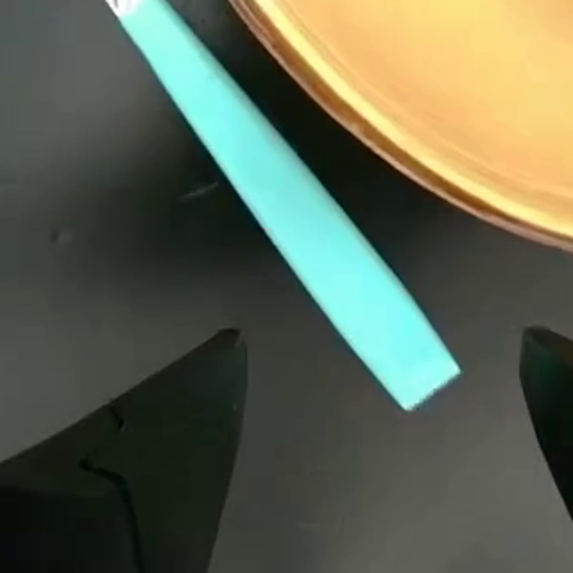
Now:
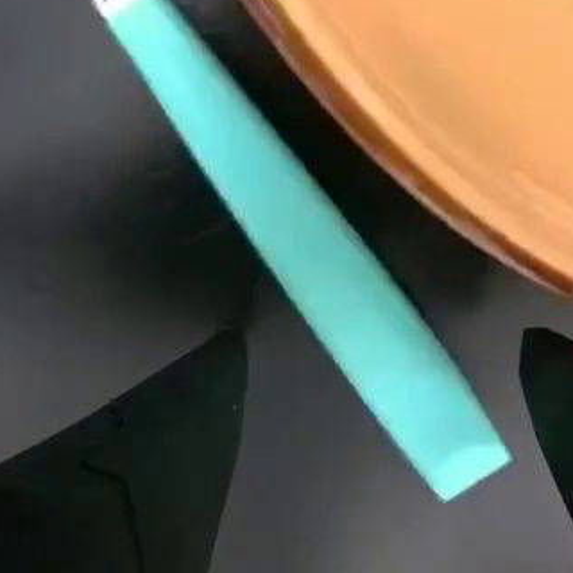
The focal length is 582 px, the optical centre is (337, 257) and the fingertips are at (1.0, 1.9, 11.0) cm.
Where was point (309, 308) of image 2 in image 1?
[291, 250]
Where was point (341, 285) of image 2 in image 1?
[318, 236]
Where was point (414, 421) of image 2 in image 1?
[379, 343]
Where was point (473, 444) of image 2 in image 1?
[429, 359]
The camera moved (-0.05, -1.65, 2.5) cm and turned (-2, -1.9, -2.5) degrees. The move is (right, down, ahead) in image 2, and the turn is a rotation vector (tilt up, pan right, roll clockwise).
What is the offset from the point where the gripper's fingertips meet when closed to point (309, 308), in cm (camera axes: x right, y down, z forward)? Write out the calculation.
Same point in image 1: (291, 250)
Lens distortion: small
Without the rotation = (291, 250) rotated by (2, 1.9, 2.5) degrees = (311, 228)
Parallax in y = 228 - 308 = -80 px
Pixels from centre = 228 - 257 = -29 px
Depth = (focal length × move down - pixels from centre × move ahead) / parallax = (582 × (-1.65) - (-29) × 2.5) / (-80) = (-960.3 - (-72.5)) / (-80) = -887.8 / (-80) = 11.1 cm
Right of the camera = (x - centre x) × depth / focal length = (309 - 337) × 11.1 / 582 = -0.5 cm
Down from the camera = (y - centre y) × depth / focal length = (308 - 257) × 11.1 / 582 = 1.0 cm
From the fingertips = (right, down, depth) - fingertips = (-0.5, 1.0, 11.1) - (1.0, 1.9, 11.0) = (-1.5, -0.9, 0.1) cm
Between the fingers? yes
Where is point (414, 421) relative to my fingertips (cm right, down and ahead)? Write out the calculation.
Same point in image 1: (379, 343)
Lens distortion: small
Without the rotation = (379, 343) rotated by (2, 1.9, 2.5) degrees = (395, 325)
Parallax in y = 325 - 421 = -96 px
Pixels from centre = 325 - 257 = 68 px
Depth = (focal length × move down - pixels from centre × move ahead) / parallax = (582 × (-1.65) - 68 × 2.5) / (-96) = (-960.3 - 170) / (-96) = -1130.3 / (-96) = 11.8 cm
Right of the camera = (x - centre x) × depth / focal length = (414 - 337) × 11.8 / 582 = 1.6 cm
Down from the camera = (y - centre y) × depth / focal length = (421 - 257) × 11.8 / 582 = 3.3 cm
From the fingertips = (right, down, depth) - fingertips = (1.6, 3.3, 11.8) - (1.0, 1.9, 11.0) = (0.6, 1.4, 0.8) cm
Between the fingers? maybe
